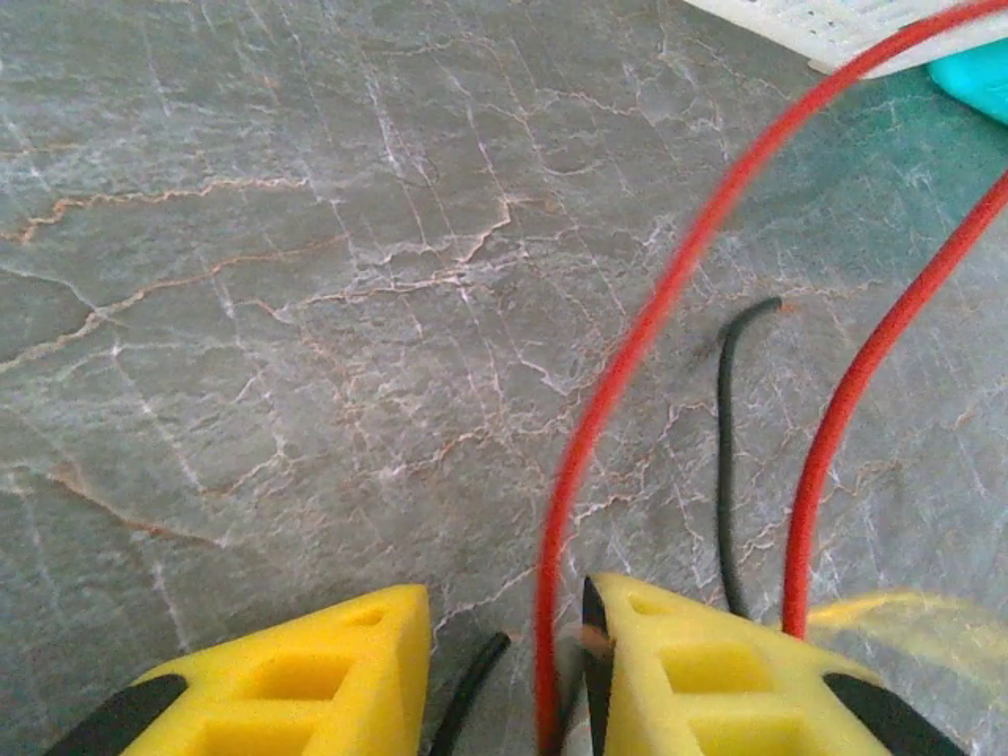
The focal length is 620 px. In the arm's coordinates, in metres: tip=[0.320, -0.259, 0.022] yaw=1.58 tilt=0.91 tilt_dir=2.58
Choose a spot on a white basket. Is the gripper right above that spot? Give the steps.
White basket: pixel (827, 32)
Going straight down, the gripper lands at: (462, 604)
Offset right in the image ≈ 0.113 m
Offset up in the image ≈ 0.160 m
Image right, in the arm's axes = (cos(yaw), sin(yaw)) = (cos(1.58), sin(1.58)) = (-0.009, 1.000)
Image up, in the arm's axes = (-sin(yaw), cos(yaw)) = (-1.000, -0.009)
Move = offset right × image right + offset up × image up = 0.113 × (-0.009, 1.000) + 0.160 × (-1.000, -0.009) = (-0.161, 0.112) m
New position = tip + move = (0.320, -0.259) + (-0.161, 0.112) = (0.159, -0.147) m
Distance to move = √((-0.161)² + 0.112²) = 0.196 m
Lined up (within 0.02 m)? 0.196 ≥ 0.02, so no
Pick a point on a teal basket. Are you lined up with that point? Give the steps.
Teal basket: pixel (974, 74)
Going straight down, the gripper lands at: (462, 604)
Offset right in the image ≈ 0.236 m
Offset up in the image ≈ 0.203 m
Image right, in the arm's axes = (cos(yaw), sin(yaw)) = (cos(1.58), sin(1.58)) = (-0.009, 1.000)
Image up, in the arm's axes = (-sin(yaw), cos(yaw)) = (-1.000, -0.009)
Move = offset right × image right + offset up × image up = 0.236 × (-0.009, 1.000) + 0.203 × (-1.000, -0.009) = (-0.205, 0.234) m
New position = tip + move = (0.320, -0.259) + (-0.205, 0.234) = (0.115, -0.025) m
Distance to move = √((-0.205)² + 0.234²) = 0.311 m
Lined up (within 0.02 m)? 0.311 ≥ 0.02, so no
